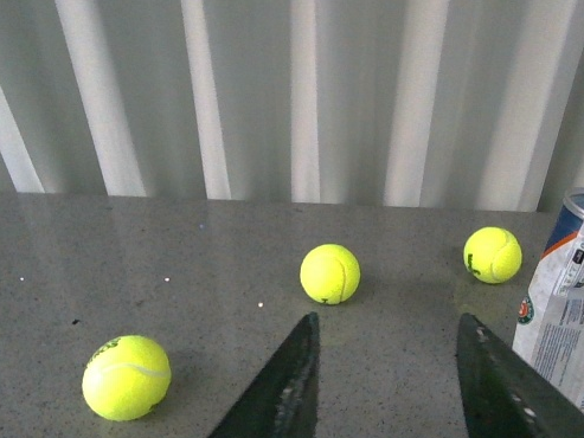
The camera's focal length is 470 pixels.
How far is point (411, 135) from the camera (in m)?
0.687
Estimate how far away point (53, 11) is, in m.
0.610
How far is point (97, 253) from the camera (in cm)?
59.8
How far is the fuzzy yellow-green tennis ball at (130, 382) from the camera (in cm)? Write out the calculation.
Real span ~ 6.3 cm
Edges: (98, 350), (154, 406)
Span in the image = sqrt((154 - 98)**2 + (406 - 350)**2) = 79 px
Distance = focal length * real span / span in the image = 470 * 6.3 / 79 = 37.5 cm
